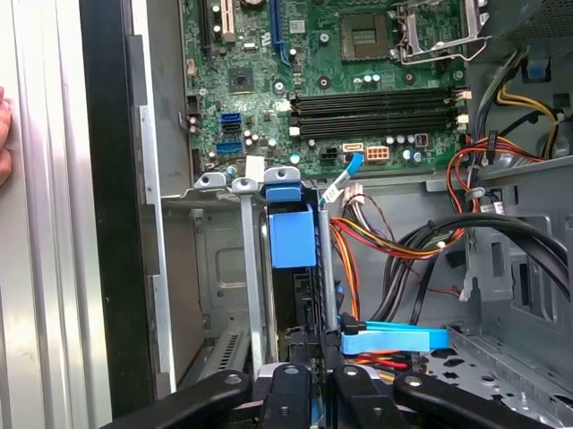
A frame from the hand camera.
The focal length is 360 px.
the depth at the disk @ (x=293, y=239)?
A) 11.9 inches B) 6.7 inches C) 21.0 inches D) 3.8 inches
B
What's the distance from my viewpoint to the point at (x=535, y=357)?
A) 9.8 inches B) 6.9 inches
A
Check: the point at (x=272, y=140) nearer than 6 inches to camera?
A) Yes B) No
B
